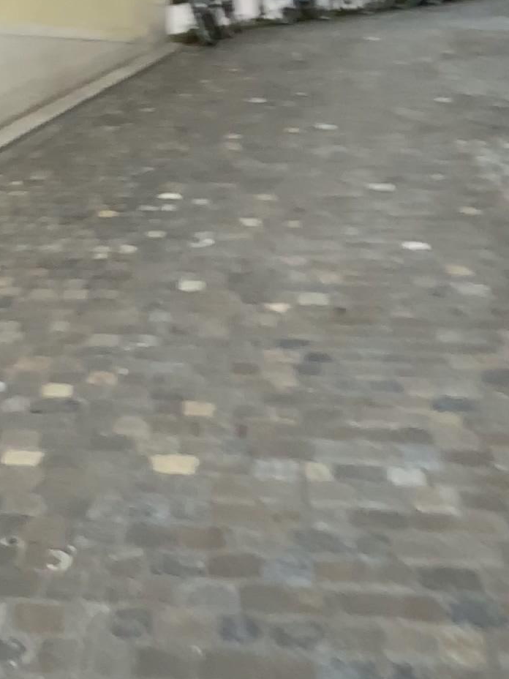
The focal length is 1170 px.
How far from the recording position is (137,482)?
2.63 meters

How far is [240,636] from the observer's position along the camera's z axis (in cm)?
210

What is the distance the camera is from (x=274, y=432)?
2.89m

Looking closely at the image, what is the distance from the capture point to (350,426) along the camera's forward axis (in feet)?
9.60

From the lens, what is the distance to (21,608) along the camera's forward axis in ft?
7.04

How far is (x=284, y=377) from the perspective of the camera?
10.5 ft

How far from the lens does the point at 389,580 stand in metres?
2.28

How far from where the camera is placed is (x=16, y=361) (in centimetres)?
329

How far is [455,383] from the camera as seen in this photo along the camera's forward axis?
3.19 meters
